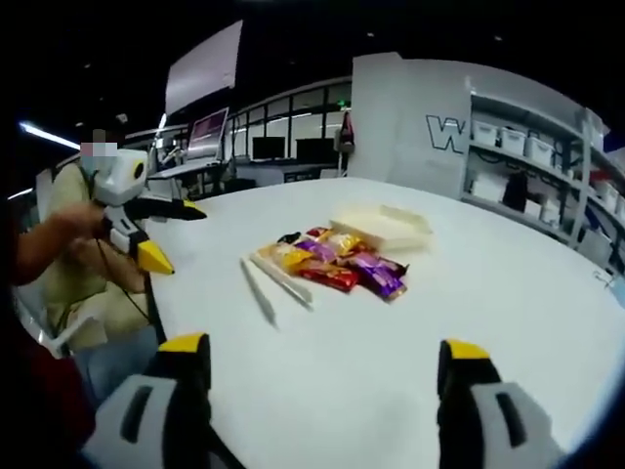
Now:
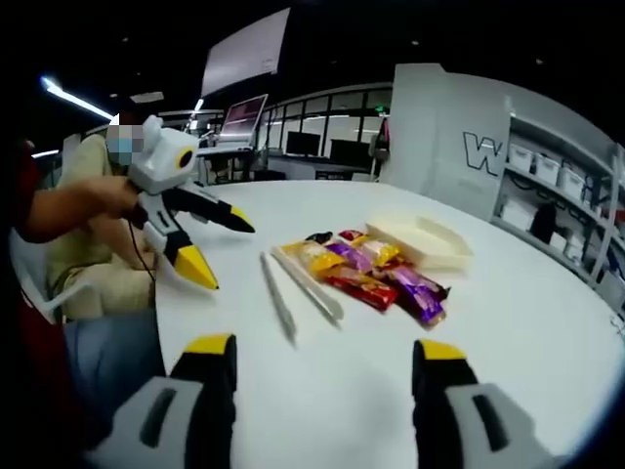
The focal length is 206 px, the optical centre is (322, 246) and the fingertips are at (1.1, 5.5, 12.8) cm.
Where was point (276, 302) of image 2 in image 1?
[257, 298]
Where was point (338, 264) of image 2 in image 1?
[306, 258]
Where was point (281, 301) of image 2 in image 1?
[262, 295]
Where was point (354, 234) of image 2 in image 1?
[321, 230]
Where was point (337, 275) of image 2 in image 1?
[306, 267]
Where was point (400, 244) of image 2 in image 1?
[360, 234]
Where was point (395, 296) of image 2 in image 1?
[357, 278]
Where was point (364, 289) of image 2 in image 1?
[329, 276]
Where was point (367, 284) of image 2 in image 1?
[332, 272]
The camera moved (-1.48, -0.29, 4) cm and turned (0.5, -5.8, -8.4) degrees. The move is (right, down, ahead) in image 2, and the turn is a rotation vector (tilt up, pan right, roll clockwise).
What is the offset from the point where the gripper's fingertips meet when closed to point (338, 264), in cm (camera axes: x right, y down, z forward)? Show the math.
Match in image 1: (306, 258)
Lens distortion: small
Corrected for the turn = (306, 258) rotated by (-0.5, 5.8, 8.4) degrees = (325, 259)
Shift in x = 325 − 338 = -13 px
Pixels from centre = 325 − 322 = 3 px
Depth = (focal length × move right − pixels from centre × move ahead) ÷ shift = (206 × (-1.48) − 3 × 4) ÷ (-13) = (-304.88 − 12) ÷ (-13) = -316.88 ÷ (-13) = 24.4 cm
Right of the camera = (x − centre x) × depth ÷ focal length = (338 − 322) × 24.4 ÷ 206 = 1.9 cm
Down from the camera = (y − centre y) × depth ÷ focal length = (264 − 246) × 24.4 ÷ 206 = 2.1 cm
Offset = (right, down, depth) − fingertips = (1.9, 2.1, 24.4) − (1.1, 5.5, 12.8) = (0.8, -3.4, 11.6) cm
Between the fingers? no
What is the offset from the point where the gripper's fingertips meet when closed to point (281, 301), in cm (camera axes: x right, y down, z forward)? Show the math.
Match in image 1: (262, 295)
Lens distortion: small
Corrected for the turn = (262, 295) rotated by (-0.5, 5.8, 8.4) degrees = (277, 288)
Shift in y = 288 − 301 = -13 px
Pixels from centre = 288 − 246 = 42 px
Depth = (focal length × move down − pixels from centre × move ahead) ÷ shift = (206 × (-0.29) − 42 × 4) ÷ (-13) = (-59.74 − 168) ÷ (-13) = -227.74 ÷ (-13) = 17.5 cm
Right of the camera ≈ -3.6 cm
Down from the camera ≈ 4.8 cm
Offset = (right, down, depth) − fingertips = (-3.6, 4.8, 17.5) − (1.1, 5.5, 12.8) = (-4.7, -0.7, 4.7) cm
Between the fingers? no
